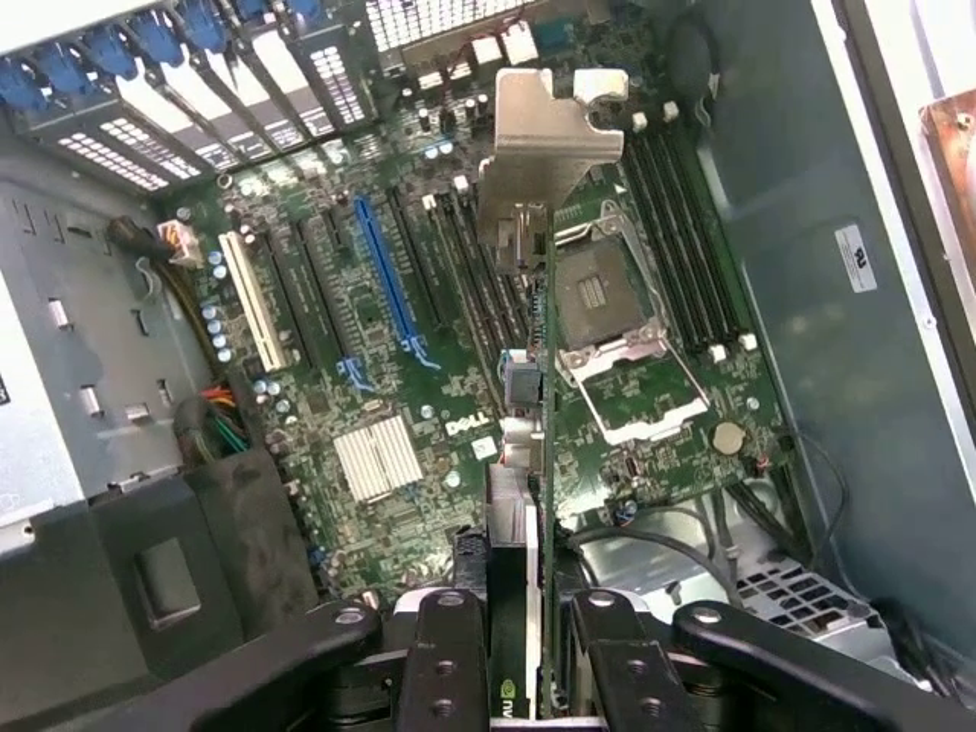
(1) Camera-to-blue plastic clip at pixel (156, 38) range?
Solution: It's 24.3 cm away.
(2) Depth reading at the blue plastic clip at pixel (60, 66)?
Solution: Its depth is about 24.1 cm.
